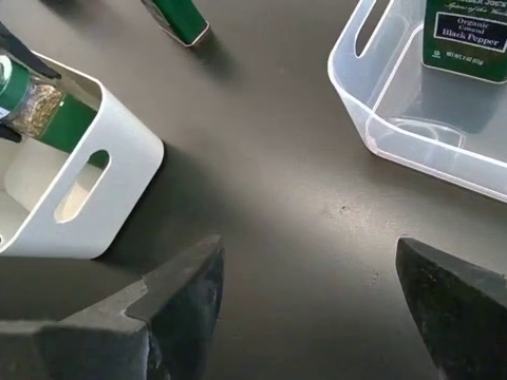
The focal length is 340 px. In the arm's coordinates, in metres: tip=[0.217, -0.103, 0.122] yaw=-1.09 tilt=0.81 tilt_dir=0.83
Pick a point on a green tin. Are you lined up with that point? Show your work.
Green tin: pixel (479, 31)
Where the gripper would land if lowered straight down: (361, 288)
Error right in the picture ≈ 0.086 m
Error up in the picture ≈ 0.138 m
Picture right, in the arm's axes = (cos(yaw), sin(yaw)) = (cos(-1.09), sin(-1.09)) = (0.462, -0.887)
Picture up, in the arm's axes = (-sin(yaw), cos(yaw)) = (0.887, 0.462)
Move = error right × picture right + error up × picture up = 0.086 × (0.462, -0.887) + 0.138 × (0.887, 0.462) = (0.162, -0.013) m
Target = tip + move = (0.217, -0.103) + (0.162, -0.013) = (0.379, -0.116) m
Length of the move = √(0.162² + (-0.013)²) = 0.163 m
Lined up (within 0.02 m)? 0.163 ≥ 0.02, so no
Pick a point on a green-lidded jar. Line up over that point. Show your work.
Green-lidded jar: pixel (12, 98)
Where the gripper would land if lowered straight down: (361, 288)
Error right in the picture ≈ -0.207 m
Error up in the picture ≈ 0.118 m
Picture right, in the arm's axes = (cos(yaw), sin(yaw)) = (cos(-1.09), sin(-1.09)) = (0.462, -0.887)
Picture up, in the arm's axes = (-sin(yaw), cos(yaw)) = (0.887, 0.462)
Move = error right × picture right + error up × picture up = -0.207 × (0.462, -0.887) + 0.118 × (0.887, 0.462) = (0.009, 0.238) m
Target = tip + move = (0.217, -0.103) + (0.009, 0.238) = (0.226, 0.135) m
Length of the move = √(0.009² + 0.238²) = 0.238 m
Lined up before moving (within 0.02 m)? 0.238 ≥ 0.02, so no
